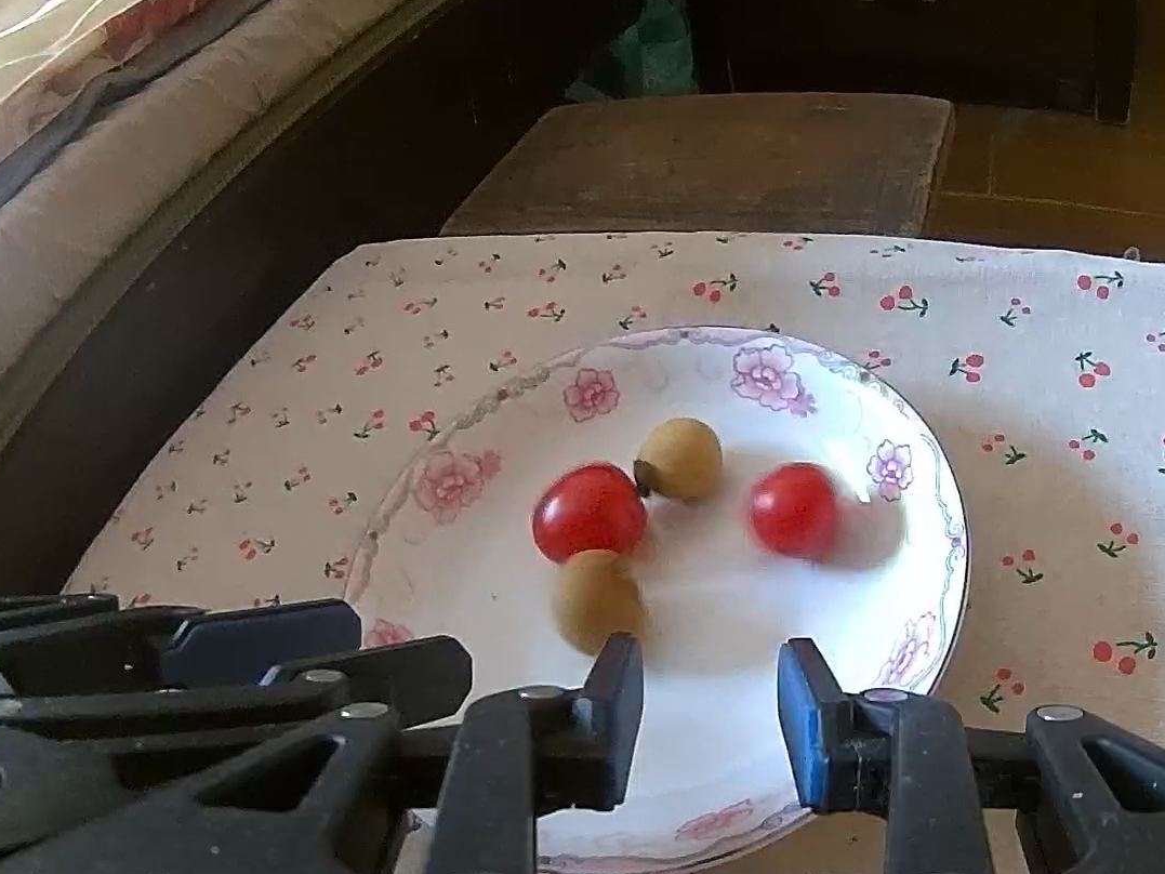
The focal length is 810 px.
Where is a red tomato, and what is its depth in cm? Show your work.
Pixel: (592, 510)
Edge pixels: (532, 518), (644, 504)
Span in pixels = sqrt((644 - 532)**2 + (518 - 504)**2) = 113 px
Actual span ~ 3.5 cm
Depth = focal length * actual span / span in pixels = 810 * 3.5 / 113 = 25.1 cm
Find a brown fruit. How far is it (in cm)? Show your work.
Pixel: (598, 603)
Edge pixels: (555, 616), (636, 584)
Span in pixels = sqrt((636 - 555)**2 + (616 - 584)**2) = 87 px
Actual span ~ 2.5 cm
Depth = focal length * actual span / span in pixels = 810 * 2.5 / 87 = 23.3 cm
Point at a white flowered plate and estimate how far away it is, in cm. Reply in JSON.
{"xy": [448, 558], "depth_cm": 25.9}
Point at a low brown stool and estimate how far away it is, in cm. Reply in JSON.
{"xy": [779, 163], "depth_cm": 40.9}
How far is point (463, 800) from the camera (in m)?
0.071
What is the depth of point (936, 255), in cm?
31.7
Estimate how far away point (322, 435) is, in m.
0.340
